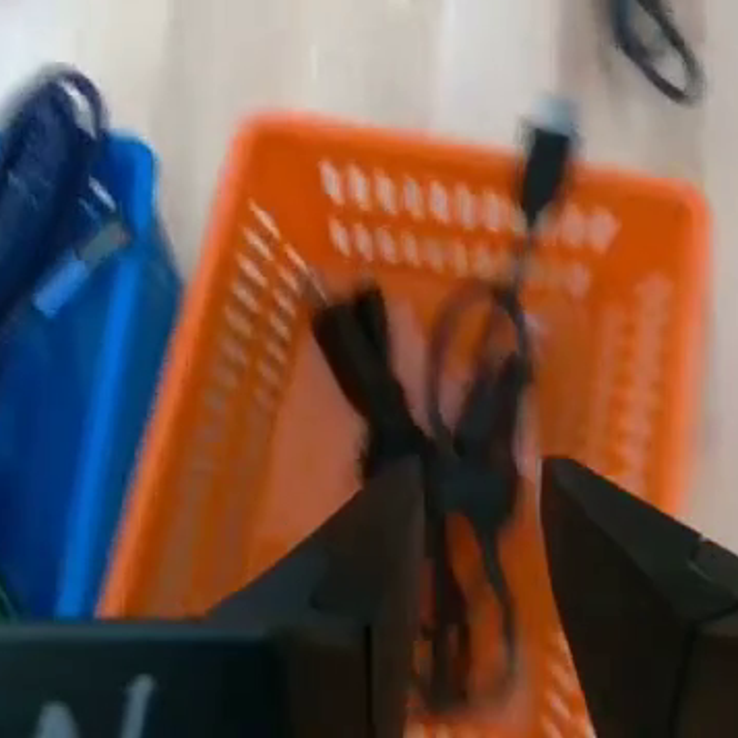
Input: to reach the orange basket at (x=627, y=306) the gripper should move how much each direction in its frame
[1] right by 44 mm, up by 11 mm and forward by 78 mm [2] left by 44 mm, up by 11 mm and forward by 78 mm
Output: [1]
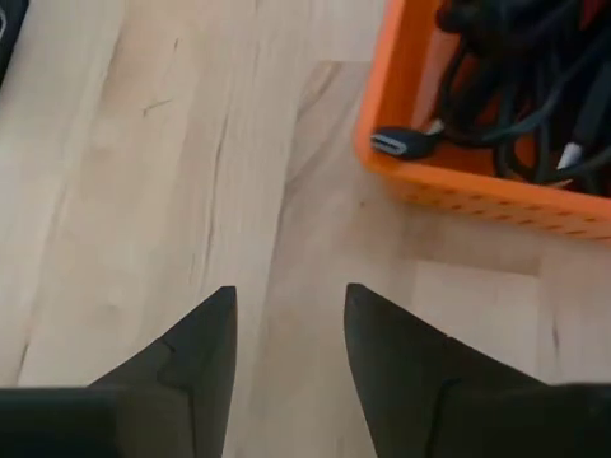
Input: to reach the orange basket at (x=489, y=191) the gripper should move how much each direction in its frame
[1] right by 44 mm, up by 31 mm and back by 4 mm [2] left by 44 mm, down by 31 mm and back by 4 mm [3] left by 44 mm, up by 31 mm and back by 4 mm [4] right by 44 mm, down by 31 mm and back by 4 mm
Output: [1]
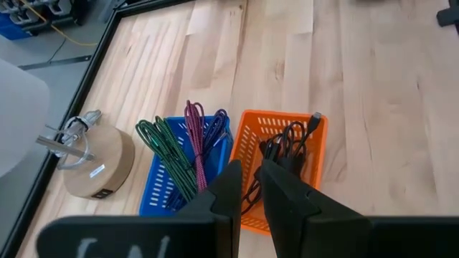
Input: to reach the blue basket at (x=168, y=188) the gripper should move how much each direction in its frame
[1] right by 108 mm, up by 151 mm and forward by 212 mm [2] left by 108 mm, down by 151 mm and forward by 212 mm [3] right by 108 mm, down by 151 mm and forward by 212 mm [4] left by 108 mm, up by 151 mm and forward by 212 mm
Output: [2]
